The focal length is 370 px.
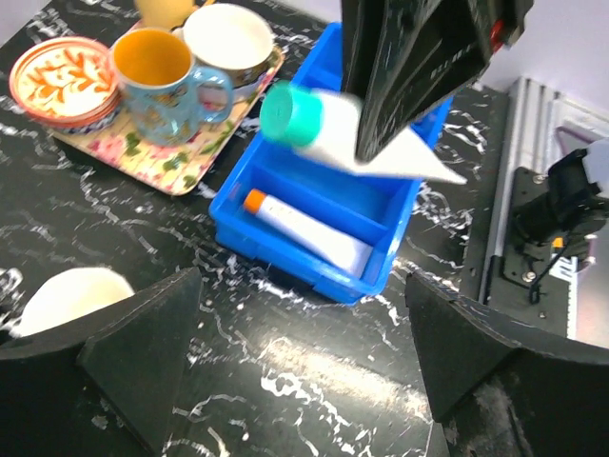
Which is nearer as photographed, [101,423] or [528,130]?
[101,423]

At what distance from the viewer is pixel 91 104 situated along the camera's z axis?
462 millimetres

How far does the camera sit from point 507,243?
0.525 m

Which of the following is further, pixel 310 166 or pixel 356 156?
pixel 310 166

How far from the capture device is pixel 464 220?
21.35 inches

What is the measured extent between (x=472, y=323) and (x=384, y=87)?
124 mm

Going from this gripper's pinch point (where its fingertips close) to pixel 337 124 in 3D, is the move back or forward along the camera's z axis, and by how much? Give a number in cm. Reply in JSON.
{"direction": "forward", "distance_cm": 3.4}

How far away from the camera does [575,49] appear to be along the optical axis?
0.620 meters

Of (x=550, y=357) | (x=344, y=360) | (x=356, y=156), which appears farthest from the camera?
(x=344, y=360)

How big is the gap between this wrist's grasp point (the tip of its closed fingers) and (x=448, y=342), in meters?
0.063

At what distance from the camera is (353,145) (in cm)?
20.2

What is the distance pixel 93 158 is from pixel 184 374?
29.3cm

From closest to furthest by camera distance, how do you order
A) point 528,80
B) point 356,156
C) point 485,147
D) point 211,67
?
1. point 356,156
2. point 211,67
3. point 485,147
4. point 528,80

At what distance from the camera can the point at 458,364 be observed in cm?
9.8

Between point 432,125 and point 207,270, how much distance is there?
344 millimetres

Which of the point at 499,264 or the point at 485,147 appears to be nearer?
the point at 499,264

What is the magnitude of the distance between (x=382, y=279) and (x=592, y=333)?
352mm

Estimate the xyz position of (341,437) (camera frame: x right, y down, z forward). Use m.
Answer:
(0.039, 0.224, 0.402)

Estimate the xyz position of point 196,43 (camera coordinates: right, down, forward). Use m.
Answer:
(-0.140, -0.241, 0.470)

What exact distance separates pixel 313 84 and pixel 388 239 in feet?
0.818

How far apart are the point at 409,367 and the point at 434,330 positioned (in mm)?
366

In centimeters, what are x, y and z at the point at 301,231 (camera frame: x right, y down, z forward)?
(-0.6, 0.0, 45.1)

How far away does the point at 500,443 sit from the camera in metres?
0.078

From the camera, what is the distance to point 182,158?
48.8 cm

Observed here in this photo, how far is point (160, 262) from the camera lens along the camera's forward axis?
0.436 metres

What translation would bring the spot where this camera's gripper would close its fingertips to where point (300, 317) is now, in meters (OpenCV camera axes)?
(-0.005, 0.083, 0.294)

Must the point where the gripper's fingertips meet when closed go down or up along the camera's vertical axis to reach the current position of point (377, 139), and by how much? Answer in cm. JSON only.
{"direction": "up", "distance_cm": 7.0}
